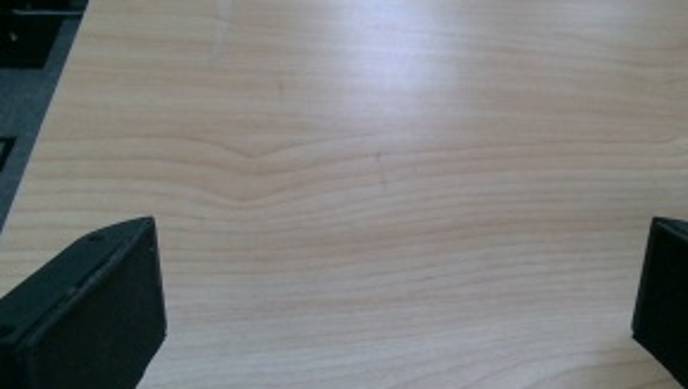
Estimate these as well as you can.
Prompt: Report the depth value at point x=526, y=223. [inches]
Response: 8.7

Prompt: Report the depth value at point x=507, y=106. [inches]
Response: 10.7

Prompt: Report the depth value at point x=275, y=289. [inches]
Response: 7.4

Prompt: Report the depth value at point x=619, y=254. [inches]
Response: 8.5

